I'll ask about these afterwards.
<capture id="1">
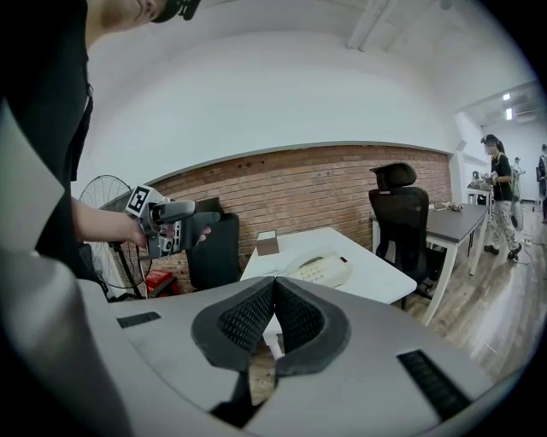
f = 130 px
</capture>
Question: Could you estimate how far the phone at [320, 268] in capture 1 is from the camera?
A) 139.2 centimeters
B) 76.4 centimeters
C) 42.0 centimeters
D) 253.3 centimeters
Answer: C

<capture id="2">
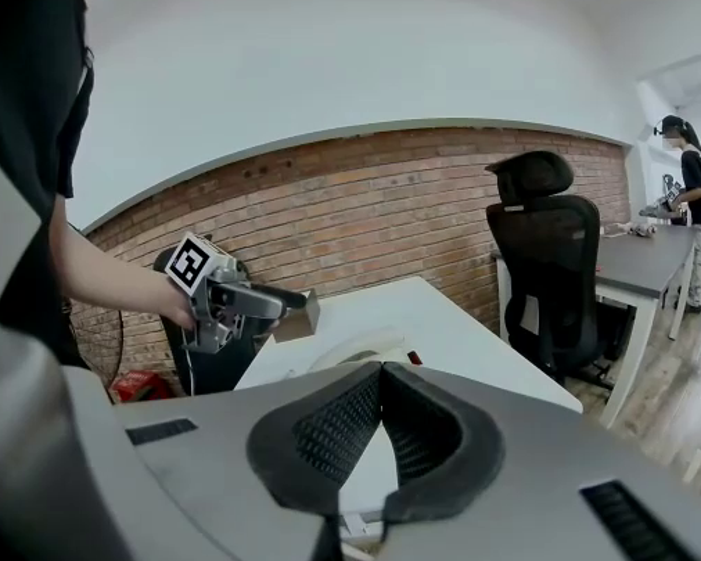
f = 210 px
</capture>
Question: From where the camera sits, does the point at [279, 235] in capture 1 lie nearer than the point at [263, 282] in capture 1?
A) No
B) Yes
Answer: A

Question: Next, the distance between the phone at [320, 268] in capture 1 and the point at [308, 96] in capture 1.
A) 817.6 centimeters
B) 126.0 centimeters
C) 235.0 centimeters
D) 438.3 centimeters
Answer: B

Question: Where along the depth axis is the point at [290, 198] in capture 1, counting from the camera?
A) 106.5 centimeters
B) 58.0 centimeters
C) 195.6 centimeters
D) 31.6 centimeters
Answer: A

